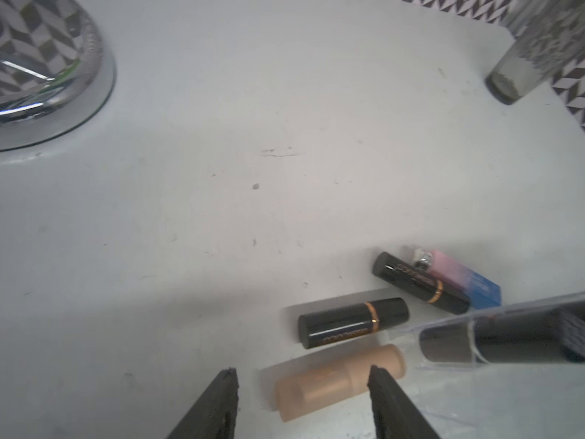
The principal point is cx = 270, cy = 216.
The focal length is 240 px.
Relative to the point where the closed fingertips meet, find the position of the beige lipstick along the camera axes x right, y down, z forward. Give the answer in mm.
18, 32, 52
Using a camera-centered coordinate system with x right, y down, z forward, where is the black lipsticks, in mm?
40, 55, 165
